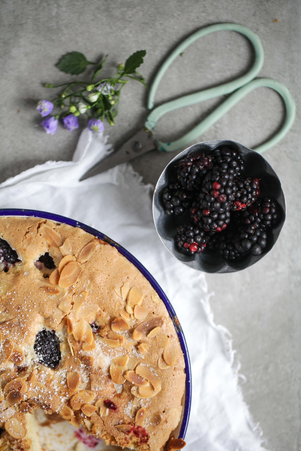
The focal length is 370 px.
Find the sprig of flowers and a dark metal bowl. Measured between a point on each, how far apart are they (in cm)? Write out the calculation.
Sprig of flowers: pixel (88, 93), depth ≈ 27.7 cm
Dark metal bowl: pixel (175, 221), depth ≈ 25.3 cm
Difference across the image ≈ 11.6 cm
Depth difference = 27.7 - 25.3 = 2.4 cm
Distance = √(difference across the image² + depth difference²) = √(11.6² + 2.4²) = 11.8 cm
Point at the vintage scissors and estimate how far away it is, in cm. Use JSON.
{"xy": [226, 88], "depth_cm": 27.6}
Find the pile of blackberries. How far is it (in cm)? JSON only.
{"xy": [219, 205], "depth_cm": 21.0}
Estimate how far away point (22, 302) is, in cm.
22.0
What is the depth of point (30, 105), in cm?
27.8
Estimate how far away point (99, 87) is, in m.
0.268
